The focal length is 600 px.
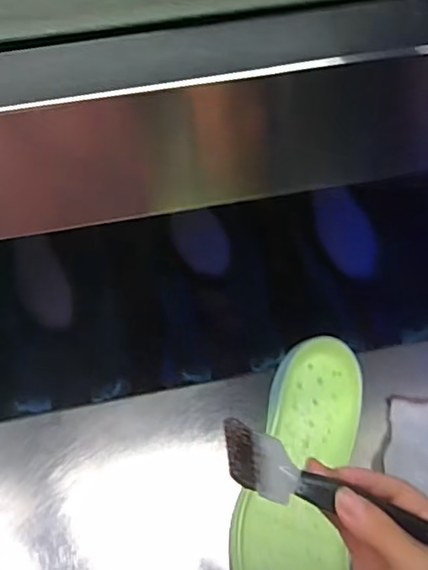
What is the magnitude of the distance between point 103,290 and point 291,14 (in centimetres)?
46.8

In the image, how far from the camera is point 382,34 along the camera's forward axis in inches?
11.80

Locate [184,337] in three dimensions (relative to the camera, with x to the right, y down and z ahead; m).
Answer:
(-0.040, 0.065, 0.749)

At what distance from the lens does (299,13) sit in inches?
12.36

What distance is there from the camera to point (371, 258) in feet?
2.587

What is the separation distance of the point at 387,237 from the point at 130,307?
347 millimetres

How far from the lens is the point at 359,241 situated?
30.99 inches

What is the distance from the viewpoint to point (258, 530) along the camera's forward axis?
0.558 m

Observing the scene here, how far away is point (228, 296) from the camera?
2.509 feet

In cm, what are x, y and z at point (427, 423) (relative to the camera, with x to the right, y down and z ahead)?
(21.3, 13.9, 63.6)

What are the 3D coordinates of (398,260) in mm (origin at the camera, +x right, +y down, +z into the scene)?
(233, -33, 796)

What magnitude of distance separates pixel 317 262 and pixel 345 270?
0.121 feet

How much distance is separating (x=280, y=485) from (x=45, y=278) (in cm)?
44.8

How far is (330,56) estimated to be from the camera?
0.287 meters

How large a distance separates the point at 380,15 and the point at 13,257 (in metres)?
0.551

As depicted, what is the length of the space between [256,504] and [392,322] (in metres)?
0.310

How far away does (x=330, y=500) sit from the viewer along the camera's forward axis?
1.175ft

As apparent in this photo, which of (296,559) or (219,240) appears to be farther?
(219,240)

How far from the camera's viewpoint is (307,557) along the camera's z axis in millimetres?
562
